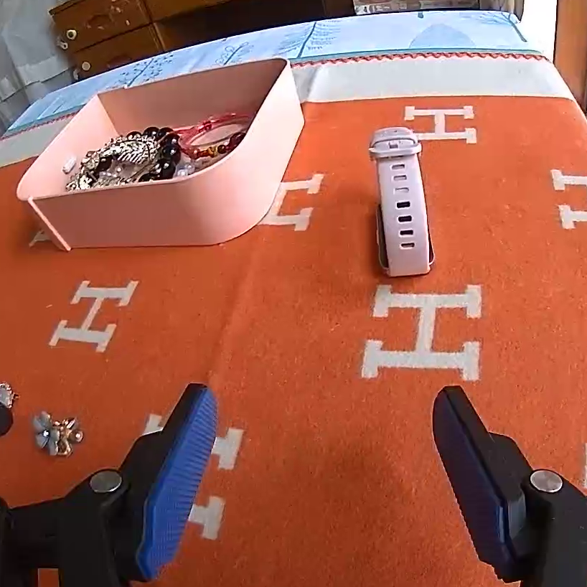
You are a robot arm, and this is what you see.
- the pale pink watch near (402, 219) range from camera (meters): 0.161
- breadth of the pale pink watch near (402, 219) (meters): 0.016
- the pale pink watch near (402, 219) long side (meters): 0.063
- far object the pink tray near (211, 207) vs the orange blanket near (326, 557): pink tray
- measured distance the pink tray near (211, 207) to the orange blanket near (326, 557) (meters): 0.166
